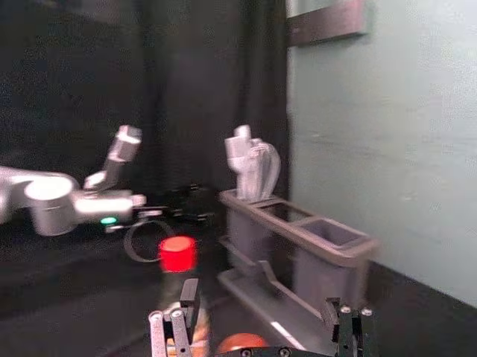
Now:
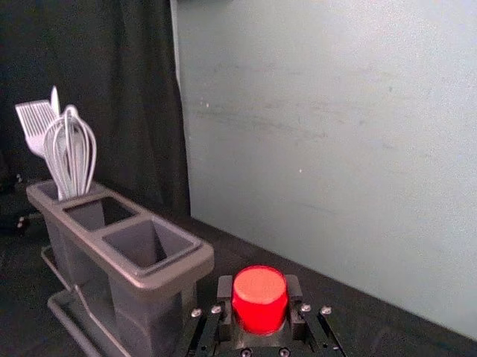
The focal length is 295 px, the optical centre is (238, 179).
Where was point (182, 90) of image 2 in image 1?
[292, 121]
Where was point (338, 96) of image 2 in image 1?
[452, 132]
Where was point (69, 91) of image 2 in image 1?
[206, 120]
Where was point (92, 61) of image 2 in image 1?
[224, 97]
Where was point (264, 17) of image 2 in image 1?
[379, 61]
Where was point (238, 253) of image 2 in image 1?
hidden
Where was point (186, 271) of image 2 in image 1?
[364, 251]
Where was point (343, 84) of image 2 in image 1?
[457, 121]
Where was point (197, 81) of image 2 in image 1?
[307, 114]
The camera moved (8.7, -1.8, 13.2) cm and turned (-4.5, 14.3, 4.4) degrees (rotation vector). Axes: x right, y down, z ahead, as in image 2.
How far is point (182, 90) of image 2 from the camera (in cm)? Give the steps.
Match in image 1: (292, 121)
Lens distortion: small
With the camera's turn undone = (292, 121) rotated by (4.5, -14.3, -4.4) degrees = (213, 96)
Disparity in x = 213 − 182 = 31 px
Pixels from centre = 213 − 238 = -25 px
Depth = (focal length × move right − pixels from centre × move ahead) / disparity = (295 × 8.7 − (-25) × 13.2) / 31 = (2566.5 − (-330)) / 31 = 2896.5 / 31 = 93.4 cm
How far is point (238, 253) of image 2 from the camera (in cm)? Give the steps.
Match in image 1: hidden, so can't triangulate
Estimated depth ≈ 48.2 cm
